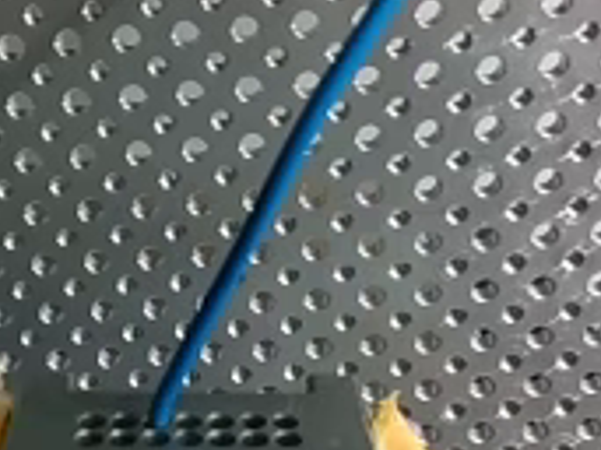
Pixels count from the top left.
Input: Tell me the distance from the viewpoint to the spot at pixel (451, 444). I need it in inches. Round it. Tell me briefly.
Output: I'd estimate 16 inches.
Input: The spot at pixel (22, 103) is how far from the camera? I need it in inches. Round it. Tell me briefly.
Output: Somewhere near 14 inches.
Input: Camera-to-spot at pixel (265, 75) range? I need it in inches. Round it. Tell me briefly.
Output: The depth is 14 inches.
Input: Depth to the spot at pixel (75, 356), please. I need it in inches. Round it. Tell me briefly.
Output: It's about 16 inches away.
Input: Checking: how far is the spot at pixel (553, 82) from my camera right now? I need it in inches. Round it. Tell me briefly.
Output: 14 inches or so.
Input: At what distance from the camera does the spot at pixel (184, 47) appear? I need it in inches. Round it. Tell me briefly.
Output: Looks like 14 inches.
